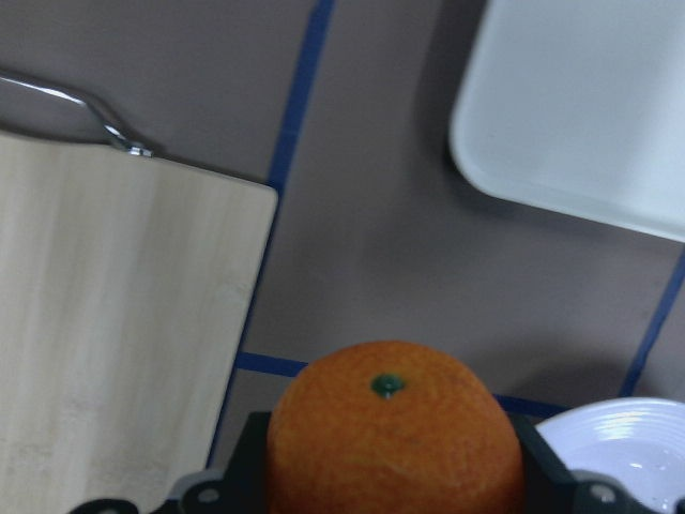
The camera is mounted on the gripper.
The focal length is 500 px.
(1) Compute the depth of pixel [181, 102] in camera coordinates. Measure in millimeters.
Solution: Pixel [181, 102] sits about 224 millimeters away.
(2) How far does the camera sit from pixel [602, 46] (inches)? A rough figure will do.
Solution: Around 10 inches.
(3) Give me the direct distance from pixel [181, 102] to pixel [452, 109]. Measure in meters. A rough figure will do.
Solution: That's roughly 0.13 meters.
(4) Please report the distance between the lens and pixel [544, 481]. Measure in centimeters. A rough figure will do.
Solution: Estimated at 12 centimeters.
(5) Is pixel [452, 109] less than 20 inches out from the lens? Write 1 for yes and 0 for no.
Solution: 1
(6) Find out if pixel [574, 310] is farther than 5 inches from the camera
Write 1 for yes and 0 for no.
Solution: 1
